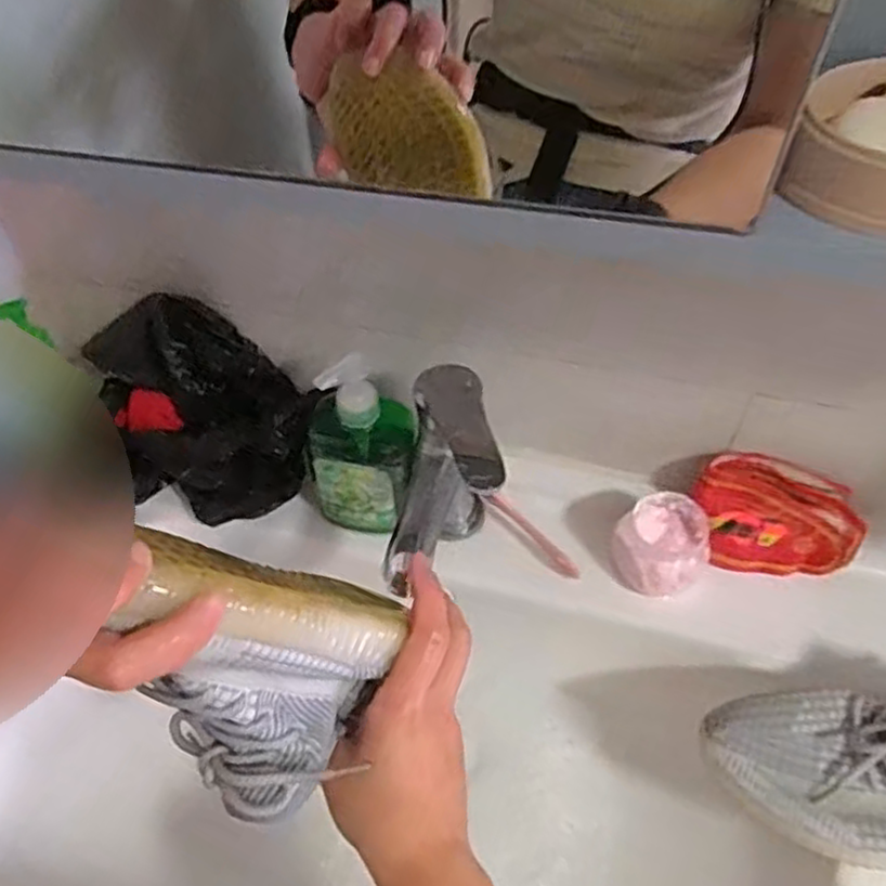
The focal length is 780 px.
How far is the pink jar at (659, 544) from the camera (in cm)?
57.9
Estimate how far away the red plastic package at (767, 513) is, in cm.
56.9
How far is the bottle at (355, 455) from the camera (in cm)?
58.1
